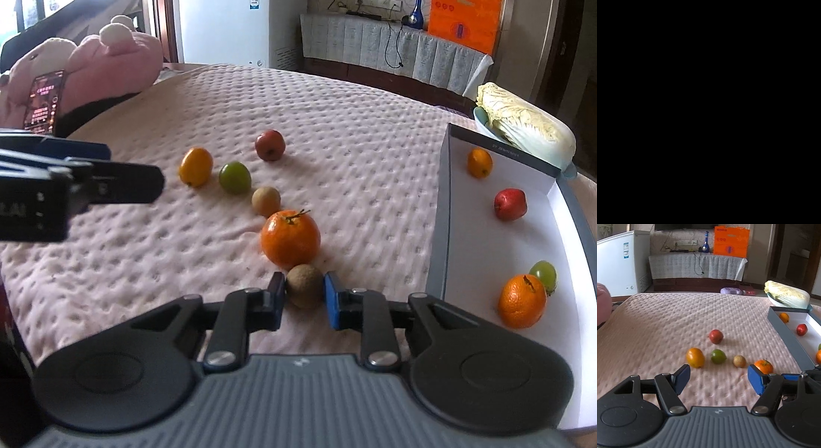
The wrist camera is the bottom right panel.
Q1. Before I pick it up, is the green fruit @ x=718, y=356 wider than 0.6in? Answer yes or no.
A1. yes

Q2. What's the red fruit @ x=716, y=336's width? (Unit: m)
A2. approximately 0.033m

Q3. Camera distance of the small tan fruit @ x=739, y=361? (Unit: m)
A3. approximately 0.261m

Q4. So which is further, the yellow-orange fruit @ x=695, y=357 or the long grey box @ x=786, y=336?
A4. the long grey box

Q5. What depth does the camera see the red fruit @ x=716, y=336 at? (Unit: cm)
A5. approximately 30.7cm

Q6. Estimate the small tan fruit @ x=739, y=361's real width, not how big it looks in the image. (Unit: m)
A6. approximately 0.026m

